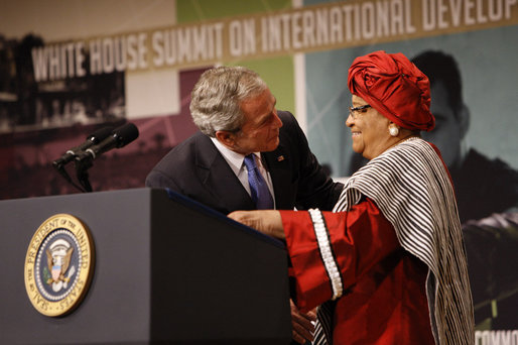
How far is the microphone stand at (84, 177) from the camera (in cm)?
533.4
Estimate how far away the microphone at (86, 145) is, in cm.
534.6
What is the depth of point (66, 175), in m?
5.302
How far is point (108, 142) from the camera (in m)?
5.423
